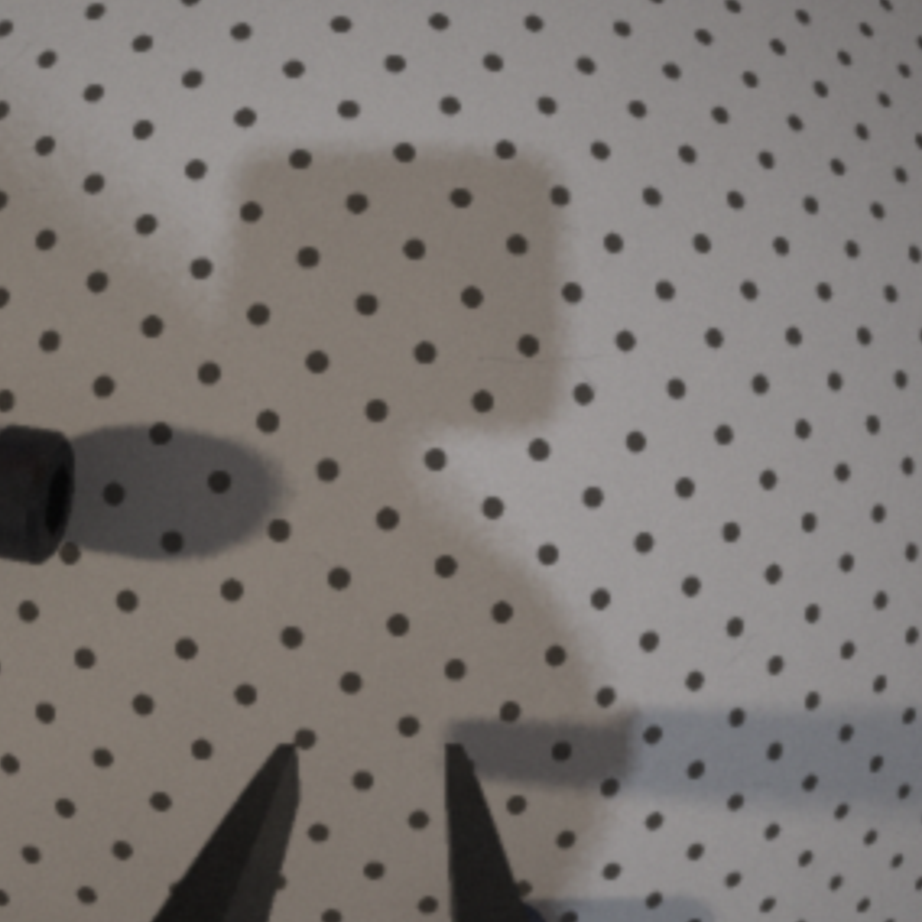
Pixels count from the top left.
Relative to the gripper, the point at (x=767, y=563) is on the right.
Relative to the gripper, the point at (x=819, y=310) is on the right.
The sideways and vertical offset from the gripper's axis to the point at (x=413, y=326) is 0.7 centimeters right and 7.9 centimeters up.
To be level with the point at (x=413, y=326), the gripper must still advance 2.9 centimeters.
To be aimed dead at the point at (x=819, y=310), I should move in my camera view up.
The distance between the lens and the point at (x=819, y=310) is 17.2 centimeters.
